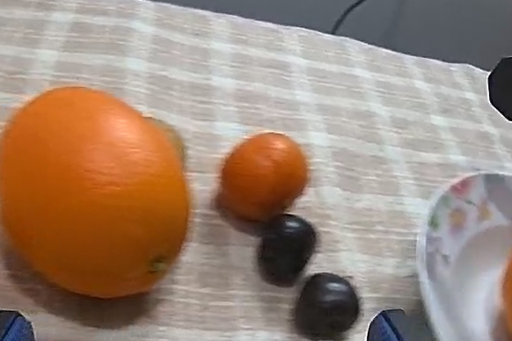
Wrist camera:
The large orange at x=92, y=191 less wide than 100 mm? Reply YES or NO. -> YES
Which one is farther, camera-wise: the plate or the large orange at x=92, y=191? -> the plate
